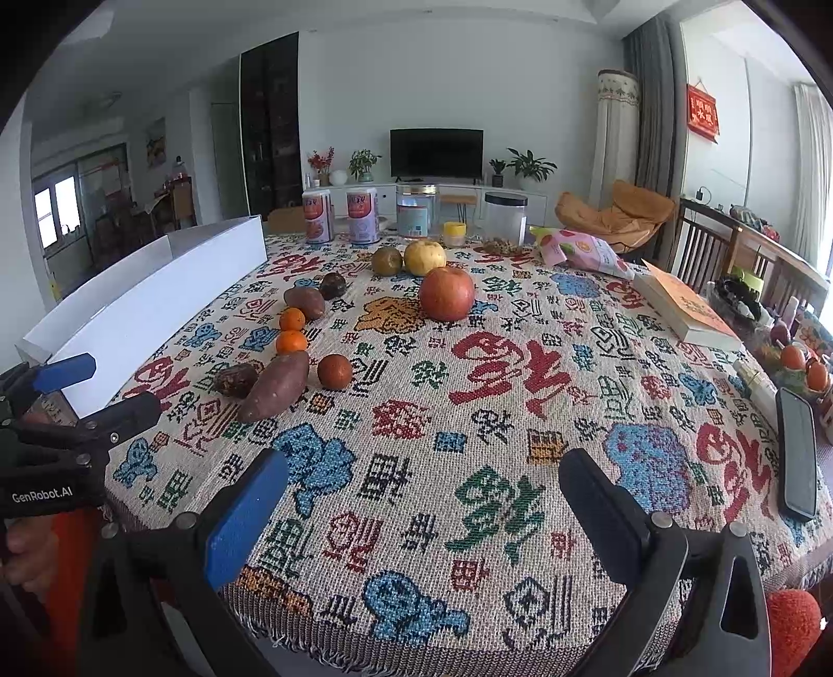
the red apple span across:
0.062 metres.
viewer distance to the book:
0.335 metres.
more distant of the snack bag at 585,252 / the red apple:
The snack bag.
